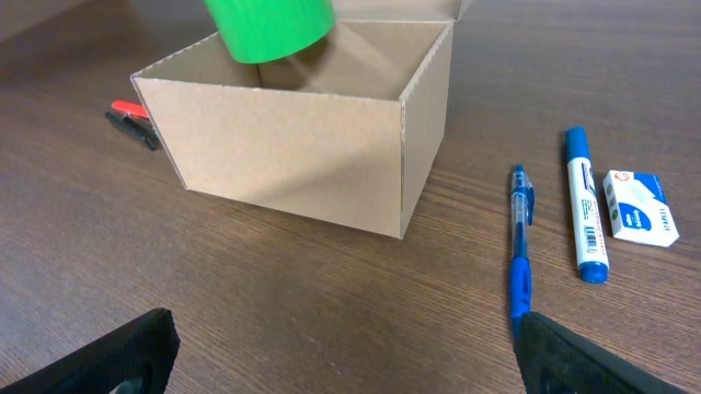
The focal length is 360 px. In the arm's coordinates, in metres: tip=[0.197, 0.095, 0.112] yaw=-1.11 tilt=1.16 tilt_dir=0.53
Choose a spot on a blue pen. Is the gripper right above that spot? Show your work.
Blue pen: pixel (521, 186)
Going straight down, the gripper lands: below the image
Offset right in the image ≈ 0.113 m
Offset up in the image ≈ 0.146 m
Image right, in the arm's axes = (cos(yaw), sin(yaw)) = (cos(-1.11), sin(-1.11)) = (0.445, -0.896)
Image up, in the arm's axes = (-sin(yaw), cos(yaw)) = (0.896, 0.445)
Move = offset right × image right + offset up × image up = 0.113 × (0.445, -0.896) + 0.146 × (0.896, 0.445) = (0.181, -0.036) m
Target = tip + move = (0.197, 0.095) + (0.181, -0.036) = (0.378, 0.059) m
Length of the move = √(0.181² + (-0.036)²) = 0.185 m
Lined up (within 0.02 m)? 0.185 ≥ 0.02, so no
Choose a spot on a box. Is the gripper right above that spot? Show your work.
Box: pixel (639, 208)
Going straight down, the gripper lands: below the image
Offset right in the image ≈ 0.175 m
Offset up in the image ≈ 0.112 m
Image right, in the arm's axes = (cos(yaw), sin(yaw)) = (cos(-1.11), sin(-1.11)) = (0.445, -0.896)
Image up, in the arm's axes = (-sin(yaw), cos(yaw)) = (0.896, 0.445)
Move = offset right × image right + offset up × image up = 0.175 × (0.445, -0.896) + 0.112 × (0.896, 0.445) = (0.178, -0.107) m
Target = tip + move = (0.197, 0.095) + (0.178, -0.107) = (0.375, -0.012) m
Length of the move = √(0.178² + (-0.107)²) = 0.208 m
Lined up (within 0.02 m)? 0.208 ≥ 0.02, so no
